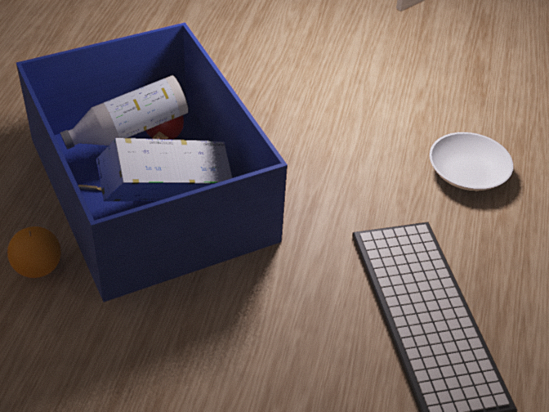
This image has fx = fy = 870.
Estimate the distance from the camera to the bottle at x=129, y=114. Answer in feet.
4.7ft
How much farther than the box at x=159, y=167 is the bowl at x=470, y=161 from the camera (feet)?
0.7ft
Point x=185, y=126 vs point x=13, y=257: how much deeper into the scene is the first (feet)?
1.0ft
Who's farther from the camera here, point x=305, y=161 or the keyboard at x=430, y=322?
Point x=305, y=161
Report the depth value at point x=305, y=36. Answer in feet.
5.9ft
